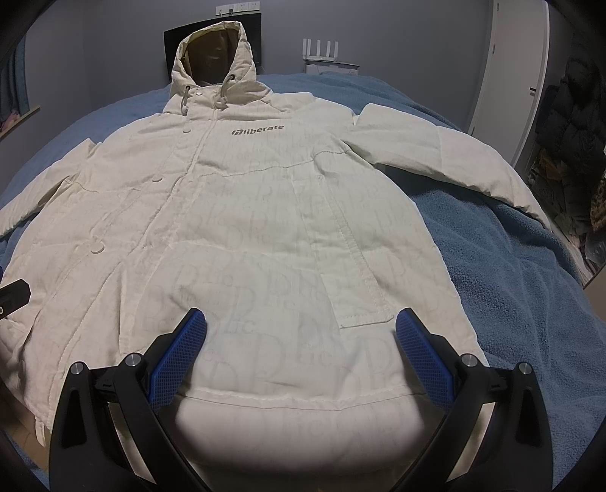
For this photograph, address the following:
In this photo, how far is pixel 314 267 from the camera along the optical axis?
0.16 metres

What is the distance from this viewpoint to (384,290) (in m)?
0.15

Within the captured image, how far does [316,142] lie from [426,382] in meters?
0.30

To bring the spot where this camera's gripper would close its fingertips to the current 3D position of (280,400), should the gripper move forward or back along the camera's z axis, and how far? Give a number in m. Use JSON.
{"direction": "back", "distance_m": 0.037}

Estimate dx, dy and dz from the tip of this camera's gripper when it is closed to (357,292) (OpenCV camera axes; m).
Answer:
(0.035, -0.007, 0.015)

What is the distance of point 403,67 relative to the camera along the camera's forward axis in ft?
4.32

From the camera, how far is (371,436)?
0.08 metres

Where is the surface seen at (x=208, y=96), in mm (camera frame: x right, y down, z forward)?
(-192, -311, 382)

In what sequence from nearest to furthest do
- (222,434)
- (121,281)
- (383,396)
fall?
(222,434)
(383,396)
(121,281)

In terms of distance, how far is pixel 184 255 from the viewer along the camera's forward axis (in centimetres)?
15.5

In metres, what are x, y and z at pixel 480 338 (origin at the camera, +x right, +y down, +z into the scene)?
(0.145, 0.074, 0.135)

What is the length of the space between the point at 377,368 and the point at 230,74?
1.684ft

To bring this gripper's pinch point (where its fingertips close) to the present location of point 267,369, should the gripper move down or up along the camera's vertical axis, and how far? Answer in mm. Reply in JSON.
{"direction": "down", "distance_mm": 24}

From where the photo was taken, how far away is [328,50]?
122.8 centimetres

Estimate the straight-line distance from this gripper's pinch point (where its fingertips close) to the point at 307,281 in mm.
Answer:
25

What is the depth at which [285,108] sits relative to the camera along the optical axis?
375mm

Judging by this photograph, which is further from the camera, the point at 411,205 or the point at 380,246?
the point at 411,205

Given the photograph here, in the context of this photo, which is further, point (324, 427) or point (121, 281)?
point (121, 281)

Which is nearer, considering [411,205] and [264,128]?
[411,205]

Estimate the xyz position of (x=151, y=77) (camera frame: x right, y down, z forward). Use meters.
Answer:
(-1.252, -1.407, 1.239)

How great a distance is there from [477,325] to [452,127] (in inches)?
17.61

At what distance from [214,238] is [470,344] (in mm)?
203

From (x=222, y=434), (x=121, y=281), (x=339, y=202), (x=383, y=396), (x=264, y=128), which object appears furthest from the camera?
(x=264, y=128)

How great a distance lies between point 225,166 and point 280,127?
0.376ft

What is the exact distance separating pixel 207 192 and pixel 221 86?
33.9 centimetres

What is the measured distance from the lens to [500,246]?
0.21 meters

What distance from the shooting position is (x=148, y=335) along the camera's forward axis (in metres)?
0.10
